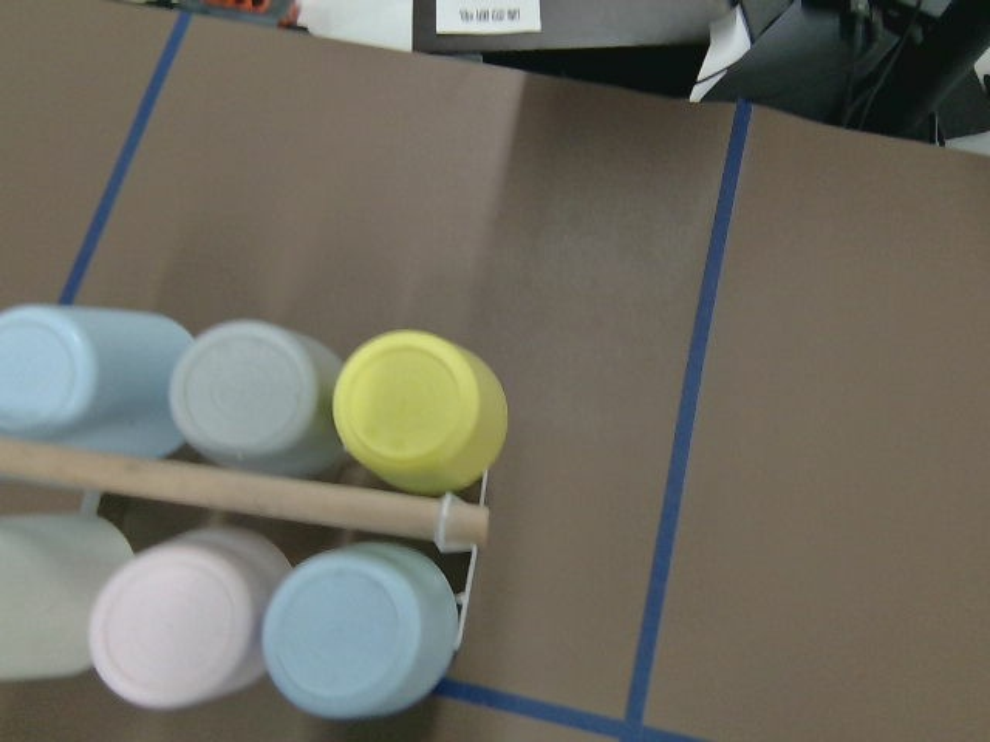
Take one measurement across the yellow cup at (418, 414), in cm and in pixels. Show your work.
True size ≈ 6.1 cm
Edges: (386, 479), (453, 344)
Size in pixels = √((453 − 386)² + (479 − 344)²) = 151 px
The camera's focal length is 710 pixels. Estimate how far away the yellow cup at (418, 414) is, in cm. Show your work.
Distance from the camera = focal length × true size / size in pixels = 710 × 6.1 / 151 = 28.7 cm
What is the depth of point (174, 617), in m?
0.253
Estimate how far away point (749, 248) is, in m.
0.455
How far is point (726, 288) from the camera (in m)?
0.450
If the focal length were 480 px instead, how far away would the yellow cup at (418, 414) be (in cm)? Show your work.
Distance from the camera = focal length × true size / size in pixels = 480 × 6.1 / 151 = 19.4 cm
